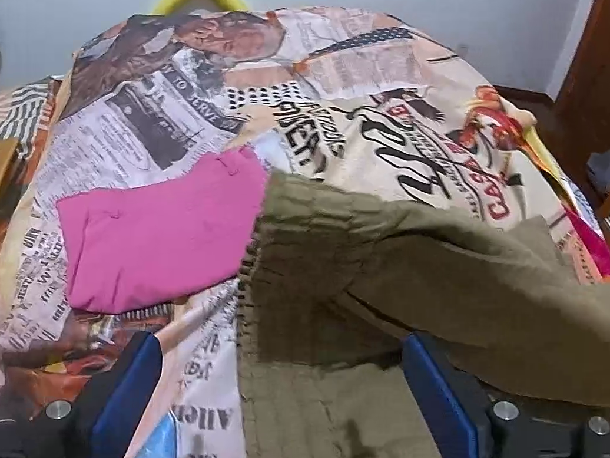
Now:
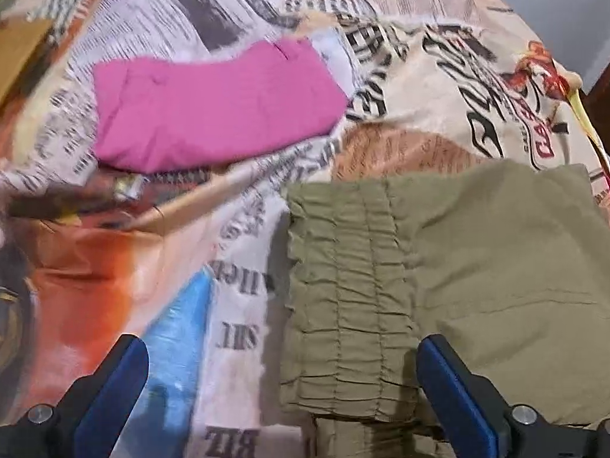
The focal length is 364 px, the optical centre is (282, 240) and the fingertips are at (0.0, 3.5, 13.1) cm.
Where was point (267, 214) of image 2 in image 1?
[221, 349]
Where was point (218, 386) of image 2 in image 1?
out of view
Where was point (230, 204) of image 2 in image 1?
[191, 339]
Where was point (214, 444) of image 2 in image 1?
out of view
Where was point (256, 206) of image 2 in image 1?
[212, 339]
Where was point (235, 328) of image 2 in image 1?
out of view
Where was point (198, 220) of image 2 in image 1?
[165, 356]
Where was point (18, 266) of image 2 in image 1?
[20, 404]
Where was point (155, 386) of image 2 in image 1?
out of view
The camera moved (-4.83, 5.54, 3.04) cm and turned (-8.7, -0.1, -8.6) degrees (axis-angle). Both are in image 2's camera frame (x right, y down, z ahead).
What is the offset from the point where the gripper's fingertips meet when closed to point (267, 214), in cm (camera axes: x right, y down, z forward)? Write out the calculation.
Same point in image 1: (221, 349)
Lens distortion: too large to triangulate
Depth ≈ 23.4 cm
Right of the camera = (x - centre x) · depth / focal length = (267 - 282) · 23.4 / 364 = -1.0 cm
Down from the camera = (y - centre y) · depth / focal length = (214 - 240) · 23.4 / 364 = -1.7 cm
From the fingertips = (right, down, depth) - fingertips = (-1.0, -1.7, 23.4) - (0.0, 3.5, 13.1) = (-1.0, -5.2, 10.3) cm
Between the fingers? no
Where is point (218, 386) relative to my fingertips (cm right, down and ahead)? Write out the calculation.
Same point in image 1: out of view, so can't triangulate
Depth ≈ 17.7 cm
Right of the camera ≈ -3.4 cm
Down from the camera ≈ 7.6 cm
From the fingertips = (right, down, depth) - fingertips = (-3.4, 7.6, 17.7) - (0.0, 3.5, 13.1) = (-3.4, 4.1, 4.6) cm
Between the fingers? no
